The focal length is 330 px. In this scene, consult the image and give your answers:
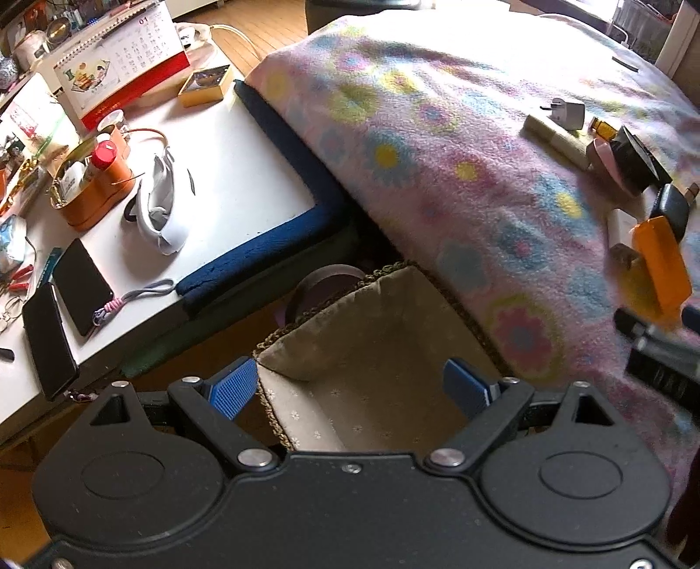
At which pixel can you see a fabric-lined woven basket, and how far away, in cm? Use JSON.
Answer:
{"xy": [372, 350], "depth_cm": 35.7}

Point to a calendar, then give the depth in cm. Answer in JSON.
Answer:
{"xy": [122, 61], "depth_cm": 38.4}

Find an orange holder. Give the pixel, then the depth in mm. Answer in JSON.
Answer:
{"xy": [96, 184], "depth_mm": 342}

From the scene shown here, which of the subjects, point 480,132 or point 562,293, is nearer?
point 562,293

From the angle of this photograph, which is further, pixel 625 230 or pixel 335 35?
pixel 335 35

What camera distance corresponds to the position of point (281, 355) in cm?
28.2

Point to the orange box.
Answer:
(660,263)

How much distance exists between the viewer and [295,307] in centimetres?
27.4

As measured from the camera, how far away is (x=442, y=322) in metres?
0.305

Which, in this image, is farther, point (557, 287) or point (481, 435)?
point (557, 287)

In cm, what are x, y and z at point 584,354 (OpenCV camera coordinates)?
(18.8, 5.7, 21.2)

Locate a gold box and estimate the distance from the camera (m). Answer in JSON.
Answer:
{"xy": [205, 85], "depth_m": 0.459}

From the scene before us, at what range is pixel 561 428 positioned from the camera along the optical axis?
0.203 feet

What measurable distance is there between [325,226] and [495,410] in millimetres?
308

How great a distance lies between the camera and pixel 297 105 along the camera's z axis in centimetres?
39.1

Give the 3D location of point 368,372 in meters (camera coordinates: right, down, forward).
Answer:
(0.016, 0.097, 0.350)

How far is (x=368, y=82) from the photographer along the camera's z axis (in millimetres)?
344

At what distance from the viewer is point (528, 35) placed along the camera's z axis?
0.446 m

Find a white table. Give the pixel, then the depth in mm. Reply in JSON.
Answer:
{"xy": [245, 175], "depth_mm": 397}

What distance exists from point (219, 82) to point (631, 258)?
63.8 cm

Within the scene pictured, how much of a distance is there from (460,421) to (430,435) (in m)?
0.035

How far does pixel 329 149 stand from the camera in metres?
0.368

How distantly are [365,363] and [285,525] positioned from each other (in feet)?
1.034
